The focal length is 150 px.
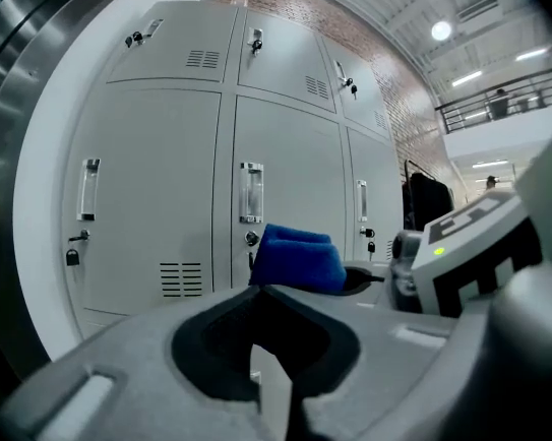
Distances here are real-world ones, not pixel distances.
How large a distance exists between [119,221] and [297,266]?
273mm

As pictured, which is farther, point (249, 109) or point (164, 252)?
point (249, 109)

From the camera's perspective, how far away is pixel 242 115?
0.835 feet

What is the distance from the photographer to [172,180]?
210 mm

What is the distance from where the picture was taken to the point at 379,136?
42.5 centimetres

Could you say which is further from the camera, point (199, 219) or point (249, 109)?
point (249, 109)

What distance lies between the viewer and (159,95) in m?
0.189

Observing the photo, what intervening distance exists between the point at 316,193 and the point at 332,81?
1.231 feet

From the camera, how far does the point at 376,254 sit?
403 millimetres

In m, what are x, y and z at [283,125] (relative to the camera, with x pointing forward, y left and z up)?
(0.288, -0.018, 0.198)

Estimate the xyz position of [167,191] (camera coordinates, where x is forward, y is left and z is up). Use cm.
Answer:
(20.7, 17.2, 4.6)

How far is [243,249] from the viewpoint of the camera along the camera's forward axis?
25.7 centimetres

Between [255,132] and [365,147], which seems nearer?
[255,132]

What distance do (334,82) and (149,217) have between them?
23.20 inches

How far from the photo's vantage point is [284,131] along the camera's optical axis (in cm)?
28.8

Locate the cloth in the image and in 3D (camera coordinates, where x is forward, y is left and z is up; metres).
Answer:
[296, 257], at (0.122, -0.017, -0.030)

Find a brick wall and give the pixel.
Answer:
[384,54]

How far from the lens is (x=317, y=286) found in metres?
0.119

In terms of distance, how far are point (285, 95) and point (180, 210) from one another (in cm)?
33.4
